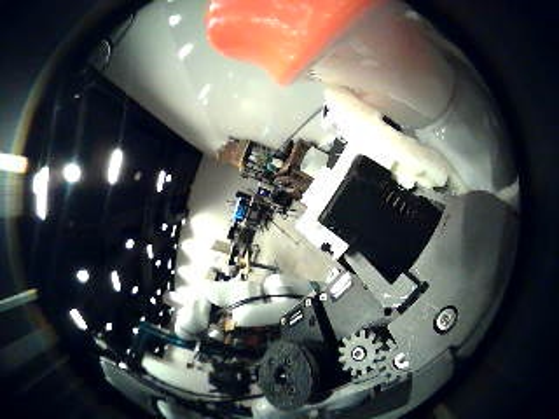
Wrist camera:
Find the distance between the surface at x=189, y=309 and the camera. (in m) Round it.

0.3

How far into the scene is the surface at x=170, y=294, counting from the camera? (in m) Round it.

4.6

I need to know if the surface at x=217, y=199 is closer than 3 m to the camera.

nope

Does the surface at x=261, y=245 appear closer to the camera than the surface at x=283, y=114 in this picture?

nope

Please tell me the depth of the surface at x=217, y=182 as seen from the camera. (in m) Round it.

5.7

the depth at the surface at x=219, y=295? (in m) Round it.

0.3

